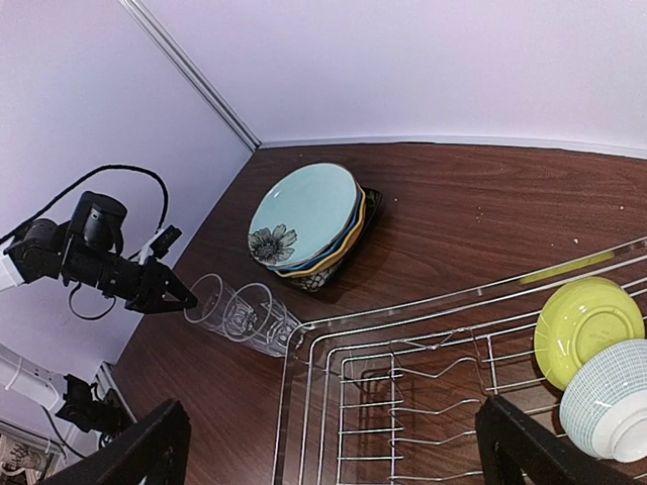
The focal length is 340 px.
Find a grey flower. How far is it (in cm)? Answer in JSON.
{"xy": [268, 247], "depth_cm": 53.1}
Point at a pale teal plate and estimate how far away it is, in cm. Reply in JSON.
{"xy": [306, 211], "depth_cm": 53.3}
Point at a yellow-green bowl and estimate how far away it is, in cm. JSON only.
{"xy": [589, 315], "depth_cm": 21.8}
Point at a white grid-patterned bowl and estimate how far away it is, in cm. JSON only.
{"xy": [614, 374], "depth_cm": 18.0}
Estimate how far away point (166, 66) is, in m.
0.72
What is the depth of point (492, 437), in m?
0.08
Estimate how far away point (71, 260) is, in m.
0.36
